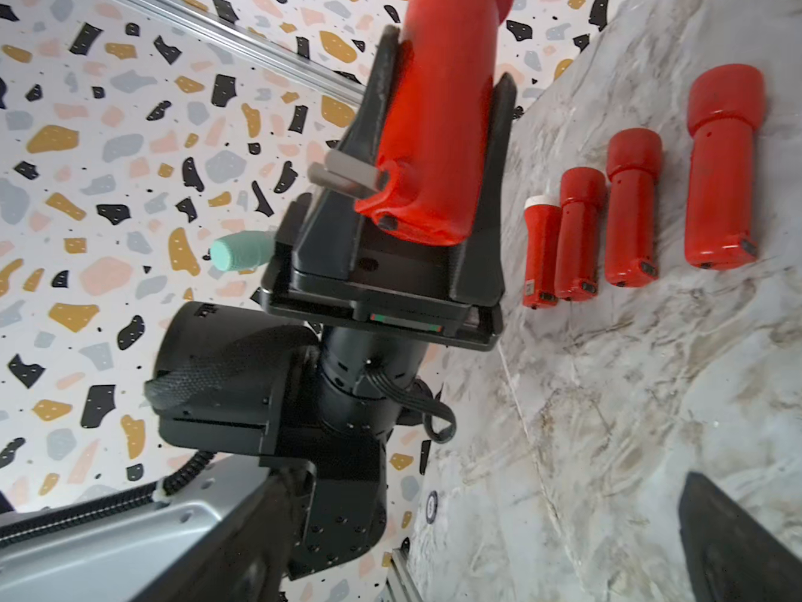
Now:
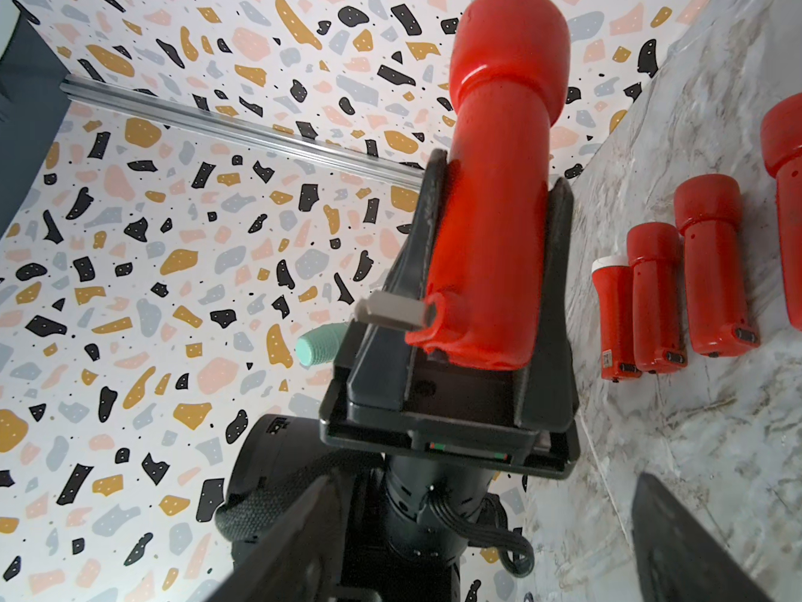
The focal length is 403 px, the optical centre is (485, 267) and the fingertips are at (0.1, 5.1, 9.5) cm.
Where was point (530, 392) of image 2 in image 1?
[465, 269]
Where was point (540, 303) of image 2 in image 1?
[480, 189]
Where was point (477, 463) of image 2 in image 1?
[413, 335]
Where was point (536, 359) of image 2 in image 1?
[472, 240]
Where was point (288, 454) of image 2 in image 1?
[218, 337]
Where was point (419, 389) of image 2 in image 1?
[362, 264]
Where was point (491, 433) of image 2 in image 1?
[428, 305]
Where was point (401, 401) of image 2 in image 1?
[347, 270]
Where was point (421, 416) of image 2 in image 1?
[364, 286]
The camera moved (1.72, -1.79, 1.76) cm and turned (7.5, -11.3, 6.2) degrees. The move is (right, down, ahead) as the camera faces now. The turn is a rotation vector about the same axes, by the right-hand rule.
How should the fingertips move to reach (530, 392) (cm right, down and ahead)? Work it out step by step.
In image 1: (465, 269)
Lens distortion: small, but non-square pixels can throw off triangulation
Depth: about 13.7 cm
Right of the camera: about 1.5 cm
Down from the camera: about 4.0 cm
Offset = (right, down, depth) - fingertips = (1.5, 4.0, 13.7) - (0.1, 5.1, 9.5) = (1.4, -1.1, 4.2) cm
Would the fingertips close on that exact spot? no
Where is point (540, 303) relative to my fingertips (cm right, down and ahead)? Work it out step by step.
In image 1: (480, 189)
Lens distortion: small, but non-square pixels can throw off triangulation
Depth: about 13.1 cm
Right of the camera = (x - centre x) * depth / focal length = (540 - 485) * 13.1 / 403 = 1.8 cm
Down from the camera = (y - centre y) * depth / focal length = (303 - 267) * 13.1 / 403 = 1.2 cm
Offset = (right, down, depth) - fingertips = (1.8, 1.2, 13.1) - (0.1, 5.1, 9.5) = (1.7, -3.9, 3.6) cm
Would the fingertips close on that exact spot? no
